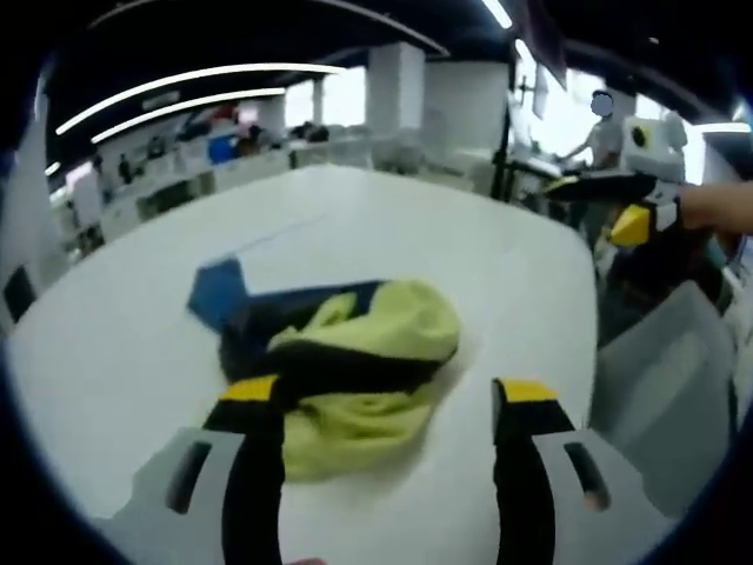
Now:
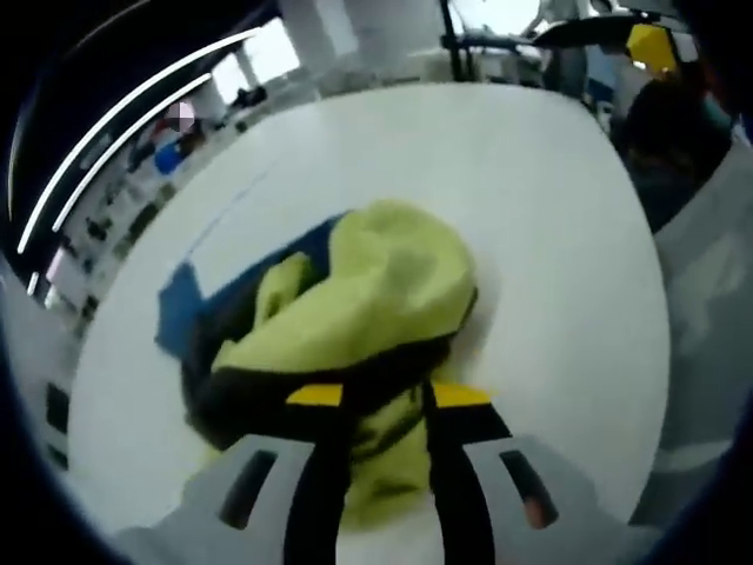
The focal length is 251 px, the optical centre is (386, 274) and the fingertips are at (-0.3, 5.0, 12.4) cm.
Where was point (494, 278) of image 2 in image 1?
[474, 343]
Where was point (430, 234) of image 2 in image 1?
[441, 306]
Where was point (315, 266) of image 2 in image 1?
[361, 307]
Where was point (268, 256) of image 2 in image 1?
[321, 287]
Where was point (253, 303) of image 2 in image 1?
[312, 313]
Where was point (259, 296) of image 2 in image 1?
[320, 310]
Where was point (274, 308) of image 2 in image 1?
[330, 321]
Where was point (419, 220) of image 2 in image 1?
[438, 297]
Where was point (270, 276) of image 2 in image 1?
[333, 299]
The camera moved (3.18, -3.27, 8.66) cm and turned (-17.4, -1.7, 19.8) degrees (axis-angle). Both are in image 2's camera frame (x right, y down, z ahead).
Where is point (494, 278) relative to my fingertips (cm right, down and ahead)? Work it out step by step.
In image 1: (474, 343)
Lens distortion: too large to triangulate
Estimated depth ≈ 16.1 cm
Right of the camera ≈ 7.5 cm
Down from the camera ≈ 0.3 cm
Offset = (right, down, depth) − fingertips = (7.5, 0.3, 16.1) − (-0.3, 5.0, 12.4) = (7.8, -4.7, 3.7) cm
If I closed now, would that point be between the fingertips? no
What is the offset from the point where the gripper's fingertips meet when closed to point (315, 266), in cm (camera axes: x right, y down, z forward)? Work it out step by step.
In image 1: (361, 307)
Lens distortion: small
Without the rotation = (361, 307) rotated by (17.4, 1.7, -19.8) degrees = (368, 237)
Parallax in x = 368 − 315 = 53 px
Pixels from centre = 368 − 386 = -18 px
Depth = (focal length × move right − pixels from centre × move ahead) / parallax = (251 × 3.18 − (-18) × 8.66) / 53 = (798.18 − (-155.88)) / 53 = 954.06 / 53 = 18.0 cm
Right of the camera = (x − centre x) × depth / focal length = (315 − 386) × 18.0 / 251 = -5.1 cm
Down from the camera = (y − centre y) × depth / focal length = (266 − 274) × 18.0 / 251 = -0.6 cm
Offset = (right, down, depth) − fingertips = (-5.1, -0.6, 18.0) − (-0.3, 5.0, 12.4) = (-4.8, -5.6, 5.6) cm
If I closed now, would that point be between the fingertips? no
